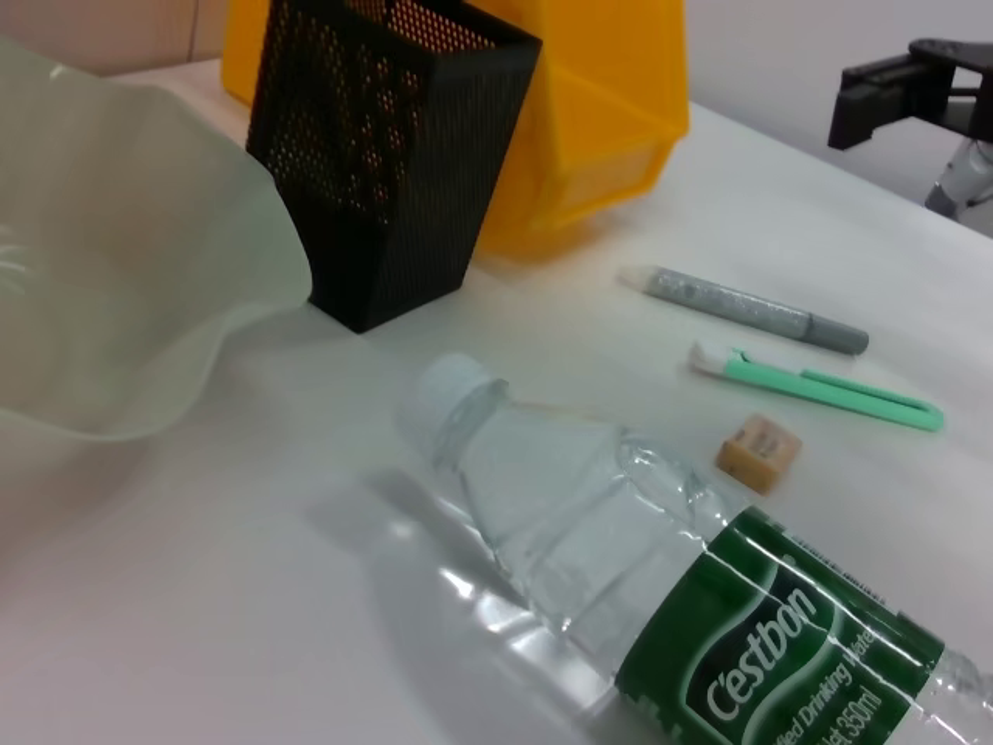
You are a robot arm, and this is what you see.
1. Edge to edge, how wide is the eraser located at (757, 449) (inches)? Answer in a sentence.
In reality, the eraser located at (757, 449) is 0.9 inches wide.
2. checking depth order, the eraser located at (757, 449) or the bottle located at (666, 575) nearer the camera? Answer in a sentence.
Of the two, the eraser located at (757, 449) and the bottle located at (666, 575), the one nearest the camera is the bottle.
